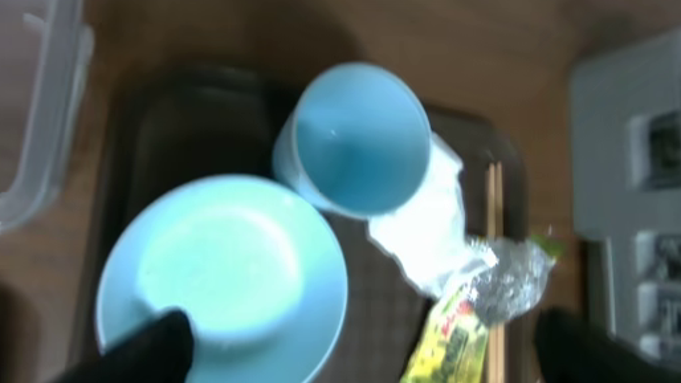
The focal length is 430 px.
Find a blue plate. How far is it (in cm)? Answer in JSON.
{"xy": [227, 255], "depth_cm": 25.6}
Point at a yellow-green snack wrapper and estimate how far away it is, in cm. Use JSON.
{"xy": [443, 377], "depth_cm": 30.2}
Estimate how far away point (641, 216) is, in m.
0.34
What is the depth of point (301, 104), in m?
0.20
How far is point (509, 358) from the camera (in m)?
0.33
